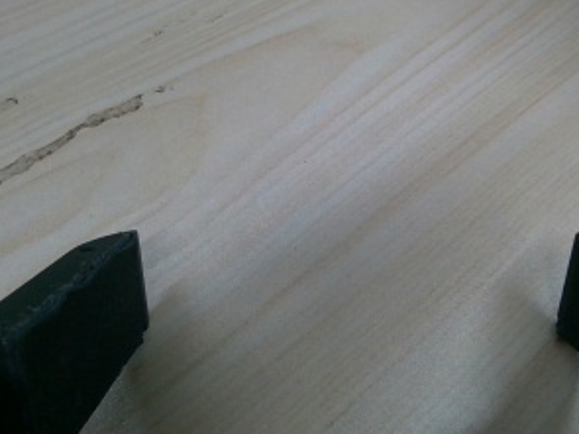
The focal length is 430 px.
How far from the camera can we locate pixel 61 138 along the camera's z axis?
124 mm

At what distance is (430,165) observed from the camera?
114 millimetres

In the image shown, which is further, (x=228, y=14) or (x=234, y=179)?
(x=228, y=14)

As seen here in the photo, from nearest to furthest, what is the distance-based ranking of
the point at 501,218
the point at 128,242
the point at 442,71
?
the point at 128,242, the point at 501,218, the point at 442,71

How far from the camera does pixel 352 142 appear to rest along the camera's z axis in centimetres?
11.9

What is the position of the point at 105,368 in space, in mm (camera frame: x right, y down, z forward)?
(-31, 25, 73)

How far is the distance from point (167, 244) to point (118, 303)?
0.03 meters

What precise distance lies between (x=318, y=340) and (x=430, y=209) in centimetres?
4.4

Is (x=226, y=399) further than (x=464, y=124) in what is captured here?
No

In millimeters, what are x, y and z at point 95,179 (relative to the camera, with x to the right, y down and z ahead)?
(-52, -10, 118)

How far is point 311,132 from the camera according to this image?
0.398ft

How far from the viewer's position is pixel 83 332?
0.07 meters

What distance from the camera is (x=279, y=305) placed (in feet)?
0.33

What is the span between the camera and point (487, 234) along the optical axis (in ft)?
0.34

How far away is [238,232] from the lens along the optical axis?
0.355 ft

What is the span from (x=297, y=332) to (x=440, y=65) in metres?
0.09

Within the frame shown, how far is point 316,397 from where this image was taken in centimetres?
9.0

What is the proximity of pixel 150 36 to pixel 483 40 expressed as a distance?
0.11m

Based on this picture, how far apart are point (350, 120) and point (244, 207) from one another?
40mm

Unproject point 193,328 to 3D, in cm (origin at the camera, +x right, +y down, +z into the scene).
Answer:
(-2.2, 2.5, 9.8)

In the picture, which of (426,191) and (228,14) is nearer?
(426,191)

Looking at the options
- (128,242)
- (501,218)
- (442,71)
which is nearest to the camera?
(128,242)

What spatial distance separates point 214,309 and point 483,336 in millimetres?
62
